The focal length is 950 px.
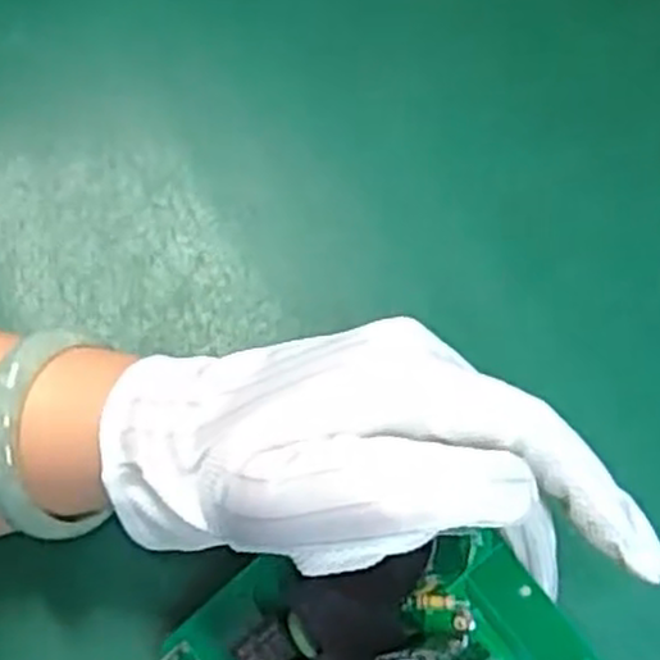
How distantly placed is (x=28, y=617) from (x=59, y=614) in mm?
10

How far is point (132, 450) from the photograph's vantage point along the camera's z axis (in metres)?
0.28

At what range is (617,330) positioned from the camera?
0.38m

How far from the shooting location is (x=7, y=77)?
0.45 m

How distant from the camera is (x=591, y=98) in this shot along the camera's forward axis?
0.42 meters

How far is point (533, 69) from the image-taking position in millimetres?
435

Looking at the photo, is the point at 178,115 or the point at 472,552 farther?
the point at 178,115

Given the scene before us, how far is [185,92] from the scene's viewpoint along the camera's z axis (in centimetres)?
44.5

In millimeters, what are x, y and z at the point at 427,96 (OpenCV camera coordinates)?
(45, -107, 436)

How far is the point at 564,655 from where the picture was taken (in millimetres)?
275

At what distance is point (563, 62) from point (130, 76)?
0.663 ft

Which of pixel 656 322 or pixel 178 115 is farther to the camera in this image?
pixel 178 115

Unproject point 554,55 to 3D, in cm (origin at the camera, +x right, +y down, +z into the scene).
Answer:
(10.5, -12.8, 43.7)

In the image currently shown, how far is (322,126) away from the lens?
0.43 meters

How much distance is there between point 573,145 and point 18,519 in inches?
10.78

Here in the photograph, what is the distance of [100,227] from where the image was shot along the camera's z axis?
408mm

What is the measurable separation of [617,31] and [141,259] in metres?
0.24

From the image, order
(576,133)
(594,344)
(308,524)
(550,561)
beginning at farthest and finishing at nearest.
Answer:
(576,133) → (594,344) → (550,561) → (308,524)

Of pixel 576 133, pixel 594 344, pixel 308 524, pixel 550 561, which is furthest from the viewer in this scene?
pixel 576 133

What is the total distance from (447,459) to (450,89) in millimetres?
247

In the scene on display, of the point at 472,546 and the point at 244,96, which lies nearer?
the point at 472,546

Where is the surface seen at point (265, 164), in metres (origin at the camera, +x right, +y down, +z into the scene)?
(-0.028, -0.074, 0.424)

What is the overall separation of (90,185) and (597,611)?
0.888 ft
